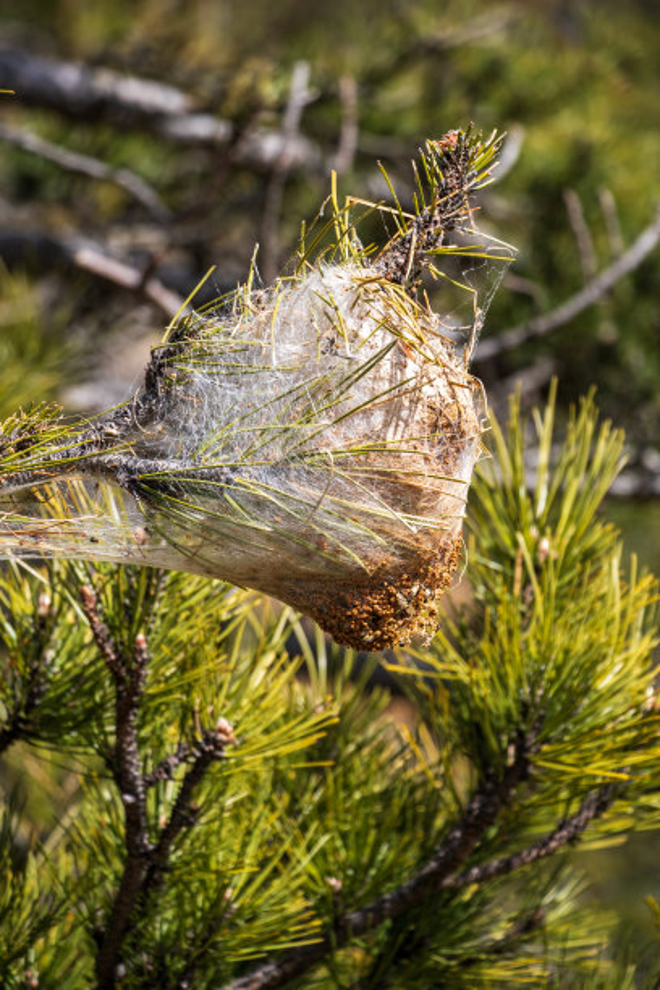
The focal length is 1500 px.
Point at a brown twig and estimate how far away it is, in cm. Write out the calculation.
Location: (282, 170)
Endpoints: (264, 279), (303, 62)
Span in the image = √((303 - 264)² + (279 - 62)²) = 220 px
Real span ≈ 19.3 cm
Depth = focal length × real span / span in the image = 1500 × 19.3 / 220 = 131.6 cm
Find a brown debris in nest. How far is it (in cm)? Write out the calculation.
Location: (382, 600)
Endpoints: (314, 620), (450, 579)
Span in the image = √((450 - 314)² + (620 - 579)²) = 142 px
Real span ≈ 6.0 cm
Depth = focal length × real span / span in the image = 1500 × 6.0 / 142 = 63.4 cm
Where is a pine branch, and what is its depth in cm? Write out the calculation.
Location: (136, 786)
Endpoints: (110, 987), (143, 634)
Span in the image = √((143 - 110)² + (987 - 634)²) = 355 px
Real span ≈ 17.0 cm
Depth = focal length × real span / span in the image = 1500 × 17.0 / 355 = 71.8 cm
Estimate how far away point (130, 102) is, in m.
1.676
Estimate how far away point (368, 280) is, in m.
0.605
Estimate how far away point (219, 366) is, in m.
0.634
